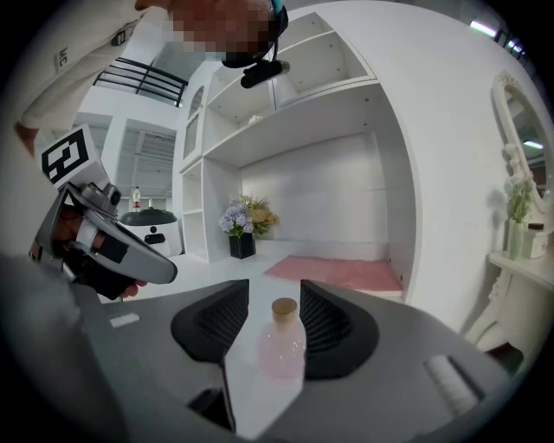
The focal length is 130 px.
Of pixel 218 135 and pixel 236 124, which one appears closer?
pixel 218 135

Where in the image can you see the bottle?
(281,342)

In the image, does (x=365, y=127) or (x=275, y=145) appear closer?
(x=365, y=127)

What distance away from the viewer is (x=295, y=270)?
41.4 cm

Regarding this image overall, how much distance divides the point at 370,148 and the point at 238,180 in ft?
2.191

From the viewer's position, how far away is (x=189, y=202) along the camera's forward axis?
0.707 metres

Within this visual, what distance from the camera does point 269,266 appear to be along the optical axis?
490 millimetres

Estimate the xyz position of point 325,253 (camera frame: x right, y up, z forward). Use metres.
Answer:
(0.192, -0.144, 0.499)

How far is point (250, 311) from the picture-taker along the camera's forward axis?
0.794ft

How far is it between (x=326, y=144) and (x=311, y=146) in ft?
0.227

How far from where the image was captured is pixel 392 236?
34.5 cm

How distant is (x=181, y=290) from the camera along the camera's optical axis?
311 millimetres

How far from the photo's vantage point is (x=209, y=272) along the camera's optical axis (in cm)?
45.3

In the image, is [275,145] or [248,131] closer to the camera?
[248,131]

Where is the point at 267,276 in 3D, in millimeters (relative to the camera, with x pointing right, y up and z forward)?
(-30, -186, 397)

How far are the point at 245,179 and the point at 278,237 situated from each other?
1.258ft

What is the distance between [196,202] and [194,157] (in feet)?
0.965

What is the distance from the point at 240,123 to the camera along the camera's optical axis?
2.332ft

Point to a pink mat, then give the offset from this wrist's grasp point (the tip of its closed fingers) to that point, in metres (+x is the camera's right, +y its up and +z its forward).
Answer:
(338,268), offset (0.206, -0.110, 0.278)
